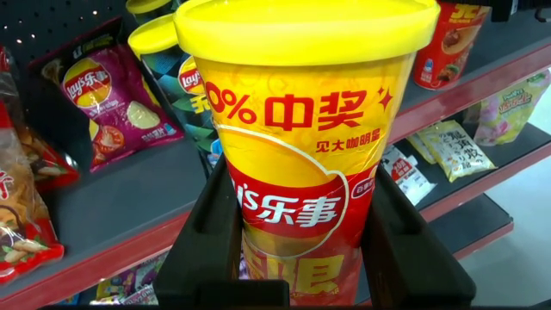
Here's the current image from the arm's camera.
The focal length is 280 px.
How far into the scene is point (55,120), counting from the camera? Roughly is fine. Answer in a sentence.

Relative to the camera, point (55,120) sits at a depth of 55 cm.

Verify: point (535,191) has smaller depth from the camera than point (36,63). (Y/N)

N

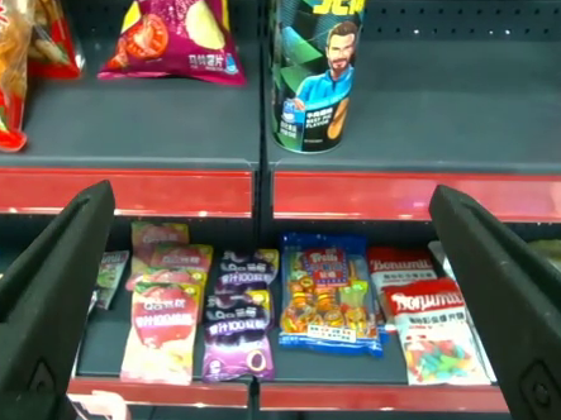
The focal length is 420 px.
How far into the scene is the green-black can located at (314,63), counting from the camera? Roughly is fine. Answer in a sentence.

Relative to the camera, the green-black can located at (314,63) sits at a depth of 32 cm.

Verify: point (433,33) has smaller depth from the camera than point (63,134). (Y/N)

N

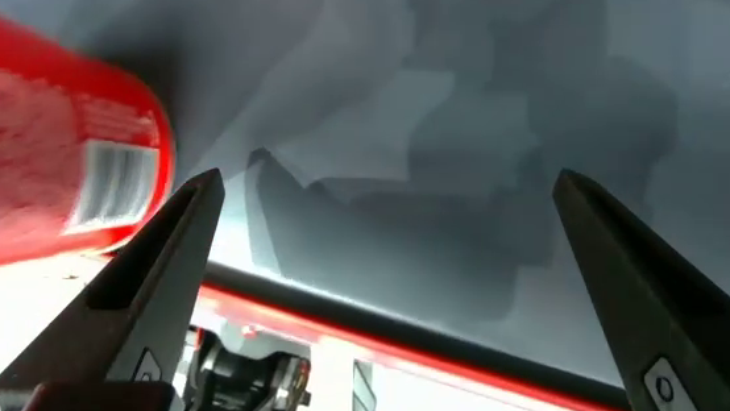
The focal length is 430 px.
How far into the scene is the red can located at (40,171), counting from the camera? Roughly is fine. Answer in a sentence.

Relative to the camera, the red can located at (40,171) sits at a depth of 9 cm.

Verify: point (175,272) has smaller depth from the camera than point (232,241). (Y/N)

Y

